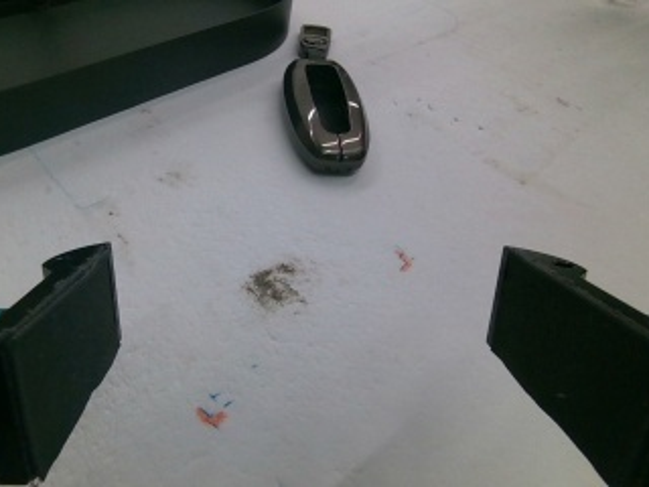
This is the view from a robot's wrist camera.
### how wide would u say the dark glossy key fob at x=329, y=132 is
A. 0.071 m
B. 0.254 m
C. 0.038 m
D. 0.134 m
C. 0.038 m

